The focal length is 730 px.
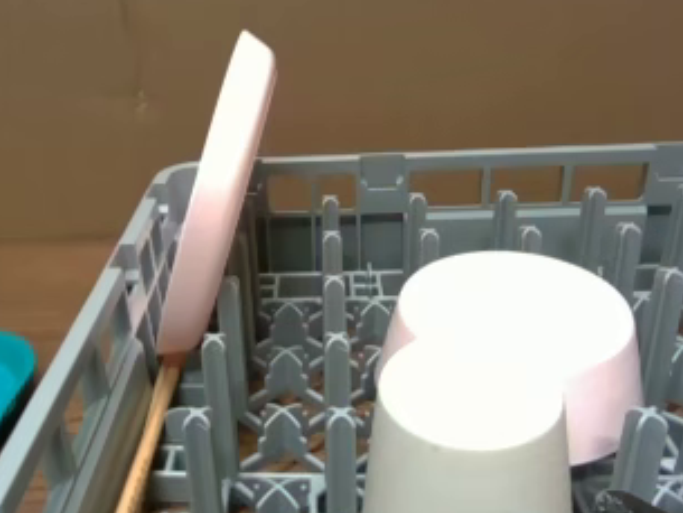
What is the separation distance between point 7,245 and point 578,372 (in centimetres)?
52.1

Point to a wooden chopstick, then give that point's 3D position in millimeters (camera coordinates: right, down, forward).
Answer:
(131,500), at (-90, 105, 301)

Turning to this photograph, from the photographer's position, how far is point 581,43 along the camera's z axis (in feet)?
1.904

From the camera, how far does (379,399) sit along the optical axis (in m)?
0.242

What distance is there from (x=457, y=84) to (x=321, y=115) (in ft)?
0.358

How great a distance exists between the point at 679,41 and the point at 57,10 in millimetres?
478

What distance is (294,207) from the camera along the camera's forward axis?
519 mm

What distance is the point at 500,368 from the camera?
25.2cm

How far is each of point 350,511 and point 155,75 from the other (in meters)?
0.415

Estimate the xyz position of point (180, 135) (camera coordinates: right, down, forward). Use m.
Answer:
(-0.137, -0.102, 0.602)

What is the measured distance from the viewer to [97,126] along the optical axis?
0.597m

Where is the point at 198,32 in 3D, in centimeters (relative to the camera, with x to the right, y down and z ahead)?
(-11.4, -17.7, 56.6)

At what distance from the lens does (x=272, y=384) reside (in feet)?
1.310

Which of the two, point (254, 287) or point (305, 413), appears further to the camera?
point (254, 287)

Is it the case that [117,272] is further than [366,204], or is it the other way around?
[366,204]

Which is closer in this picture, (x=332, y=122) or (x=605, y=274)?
(x=605, y=274)

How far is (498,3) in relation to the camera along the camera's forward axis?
1.856ft

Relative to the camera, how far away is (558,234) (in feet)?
1.710
